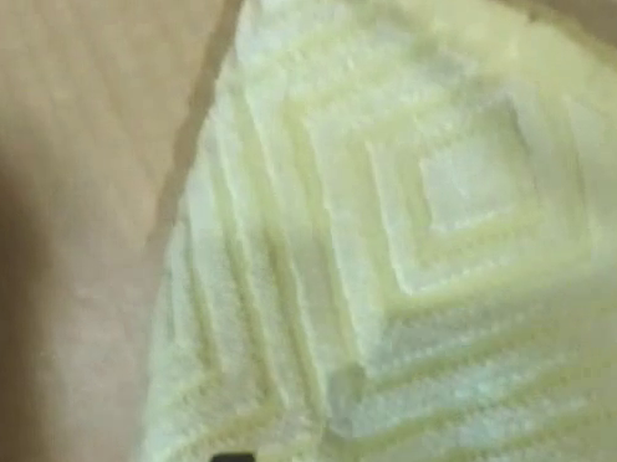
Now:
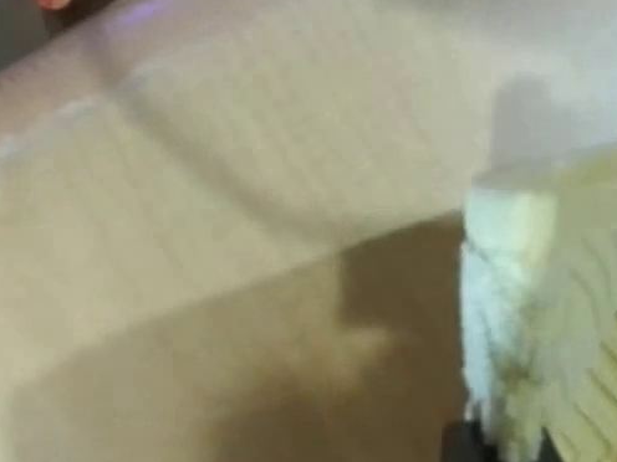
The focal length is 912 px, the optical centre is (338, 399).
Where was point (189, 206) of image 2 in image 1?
out of view
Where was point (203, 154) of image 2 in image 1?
out of view
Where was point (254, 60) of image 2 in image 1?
out of view
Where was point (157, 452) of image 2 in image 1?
out of view
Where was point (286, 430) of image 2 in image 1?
out of view
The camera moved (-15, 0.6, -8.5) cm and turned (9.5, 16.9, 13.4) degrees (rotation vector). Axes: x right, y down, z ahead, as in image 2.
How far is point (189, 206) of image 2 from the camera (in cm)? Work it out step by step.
In image 1: out of view, so can't triangulate
Depth by eye ≈ 26.2 cm
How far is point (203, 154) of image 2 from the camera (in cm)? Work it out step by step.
In image 1: out of view, so can't triangulate
Depth by eye ≈ 26.1 cm
